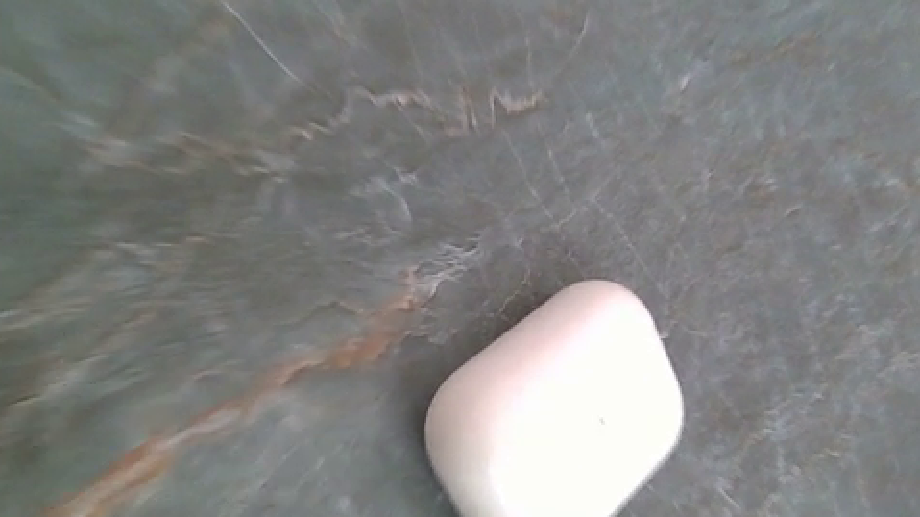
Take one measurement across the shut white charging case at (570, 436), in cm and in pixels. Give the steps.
True span ≈ 4.4 cm
Edge pixels: (497, 341), (623, 506)
Span in the image = √((623 - 497)² + (506 - 341)²) = 208 px
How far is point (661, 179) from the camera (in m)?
0.199
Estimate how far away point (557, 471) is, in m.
0.143
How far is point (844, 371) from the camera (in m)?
0.244
